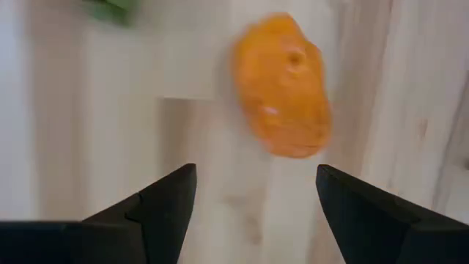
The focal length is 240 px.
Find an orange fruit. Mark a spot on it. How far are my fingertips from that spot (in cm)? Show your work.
Where the fingertips would meet: at (257, 173), depth ≈ 10.9 cm
Orange fruit: at (282, 95), depth ≈ 14.3 cm
Ahead = object depth − fingertip depth = 14.3 − 10.9 = 3.4 cm
Right of the fingertips ≈ 1.8 cm
Down from the fingertips ≈ -4.1 cm
Total distance = √(ahead² + right² + down²) = √(3.4² + 1.8² + (-4.1)²) = 5.6 cm
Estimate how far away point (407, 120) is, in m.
0.20
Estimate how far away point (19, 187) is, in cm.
17.8
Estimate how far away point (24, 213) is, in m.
0.18
